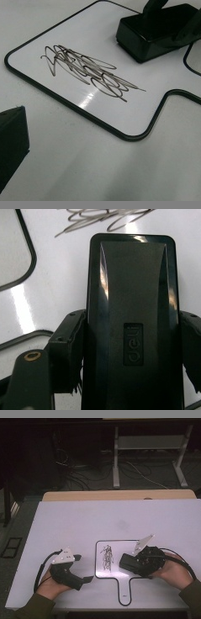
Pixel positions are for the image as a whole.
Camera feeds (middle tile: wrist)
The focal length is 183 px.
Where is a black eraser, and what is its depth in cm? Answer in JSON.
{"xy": [131, 330], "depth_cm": 8.2}
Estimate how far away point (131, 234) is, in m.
0.092
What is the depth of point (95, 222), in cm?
14.4
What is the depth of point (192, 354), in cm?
7.3
